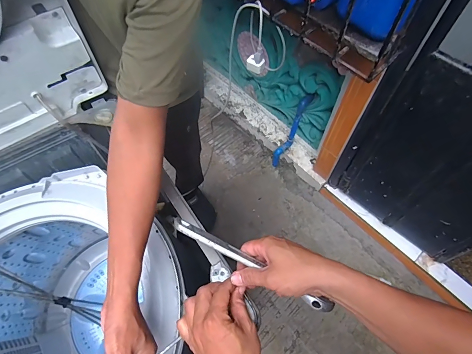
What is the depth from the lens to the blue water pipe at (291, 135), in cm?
138.8
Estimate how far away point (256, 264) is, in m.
0.408
